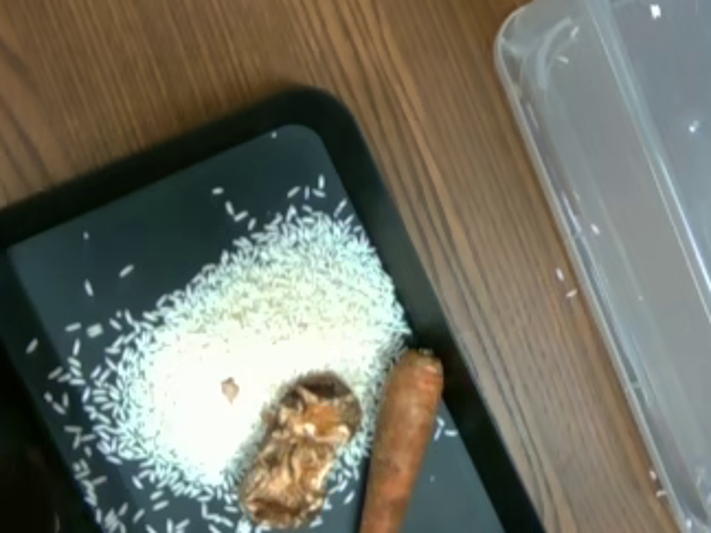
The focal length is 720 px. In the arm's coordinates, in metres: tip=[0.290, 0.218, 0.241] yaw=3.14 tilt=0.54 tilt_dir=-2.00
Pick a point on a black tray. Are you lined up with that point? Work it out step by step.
Black tray: at (137, 213)
Going straight down, the gripper lands at: (267, 324)
Offset right in the image: about -0.058 m
Offset up in the image: about 0.051 m
Image right, in the arm's axes = (cos(yaw), sin(yaw)) = (cos(3.14), sin(3.14)) = (-1.000, 0.002)
Image up, in the arm's axes = (-sin(yaw), cos(yaw)) = (-0.002, -1.000)
Move = offset right * image right + offset up * image up = -0.058 * (-1.000, 0.002) + 0.051 * (-0.002, -1.000) = (0.058, -0.051) m
Goal = tip + move = (0.290, 0.218) + (0.058, -0.051) = (0.348, 0.167) m
Length of the move = sqrt(0.058^2 + (-0.051)^2) = 0.077 m
Lined up (within 0.02 m)? 0.077 >= 0.02, so no
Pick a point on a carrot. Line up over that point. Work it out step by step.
Carrot: at (415, 376)
Going straight down, the gripper lands at: (267, 324)
Offset right in the image: about 0.066 m
Offset up in the image: about -0.022 m
Image right, in the arm's axes = (cos(yaw), sin(yaw)) = (cos(3.14), sin(3.14)) = (-1.000, 0.002)
Image up, in the arm's axes = (-sin(yaw), cos(yaw)) = (-0.002, -1.000)
Move = offset right * image right + offset up * image up = 0.066 * (-1.000, 0.002) + (-0.022) * (-0.002, -1.000) = (-0.066, 0.022) m
Goal = tip + move = (0.290, 0.218) + (-0.066, 0.022) = (0.224, 0.240) m
Length of the move = sqrt((-0.066)^2 + 0.022^2) = 0.070 m
Lined up before the move (within 0.02 m)? 0.070 >= 0.02, so no
